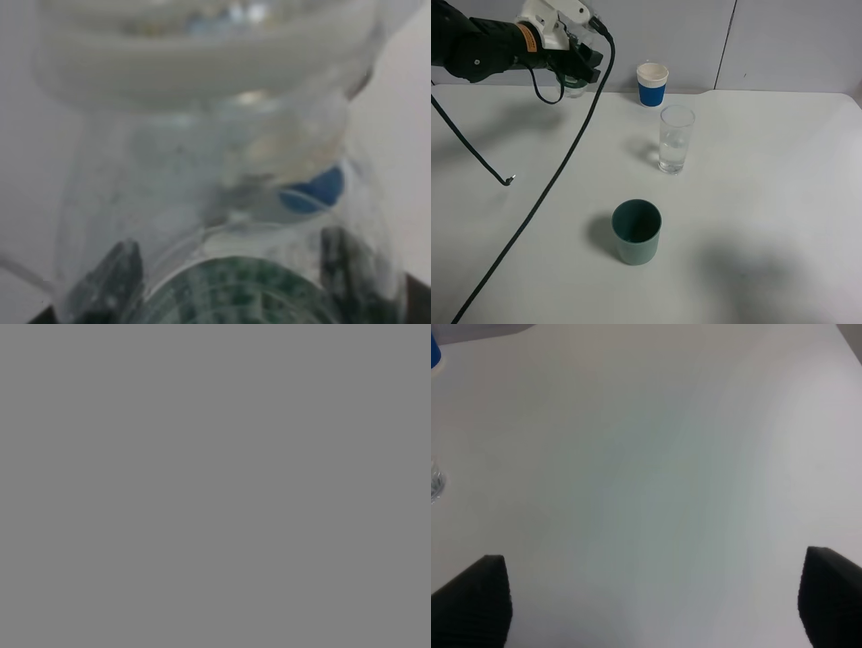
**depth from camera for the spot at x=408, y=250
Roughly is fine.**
Maybe 27 centimeters.

